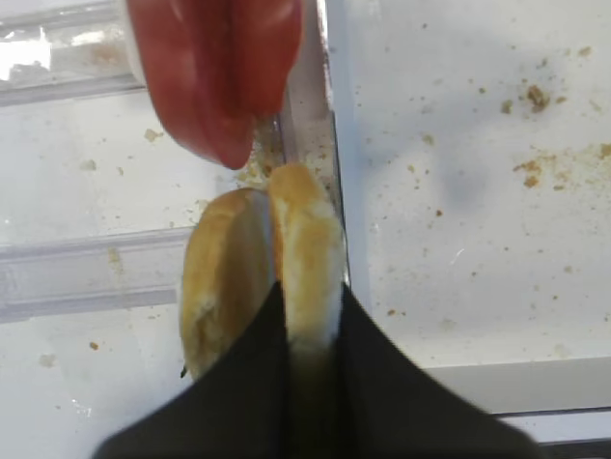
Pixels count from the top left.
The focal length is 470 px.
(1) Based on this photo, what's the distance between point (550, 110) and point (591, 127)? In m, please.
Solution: roughly 0.018 m
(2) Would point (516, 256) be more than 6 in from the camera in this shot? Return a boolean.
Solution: true
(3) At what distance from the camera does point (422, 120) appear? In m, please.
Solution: roughly 0.199 m
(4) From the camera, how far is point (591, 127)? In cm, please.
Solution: roughly 19.5 cm
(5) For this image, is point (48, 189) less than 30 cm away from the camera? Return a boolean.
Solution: true
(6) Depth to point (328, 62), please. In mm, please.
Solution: roughly 194 mm
